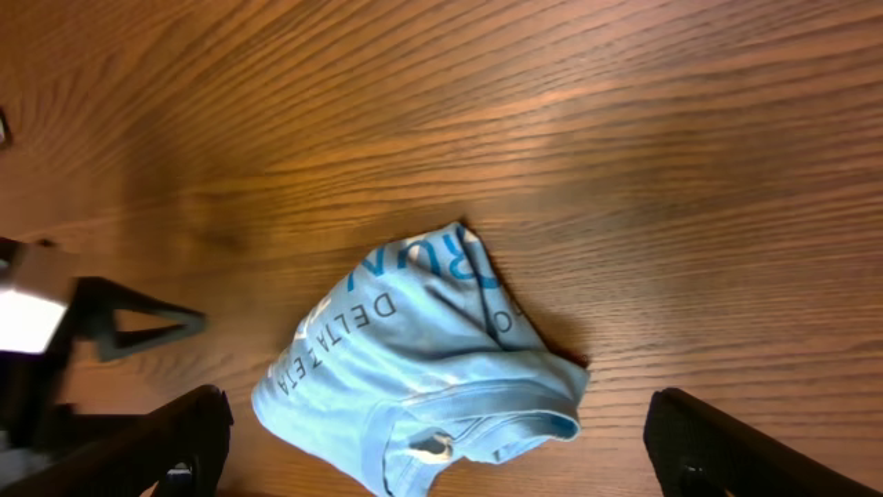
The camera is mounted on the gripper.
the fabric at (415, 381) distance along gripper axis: 0.158 meters
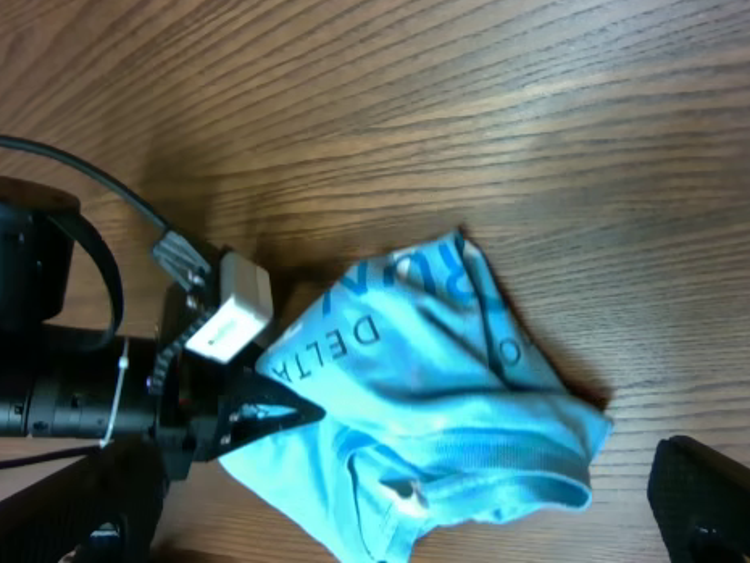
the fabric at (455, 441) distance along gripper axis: 0.145 meters
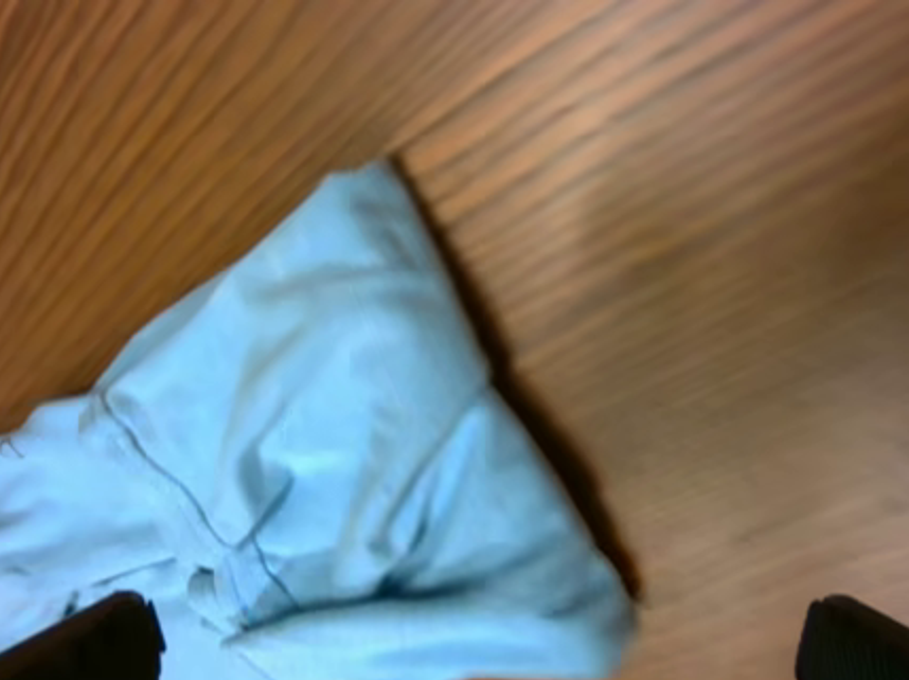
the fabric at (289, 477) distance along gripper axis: 0.150 meters
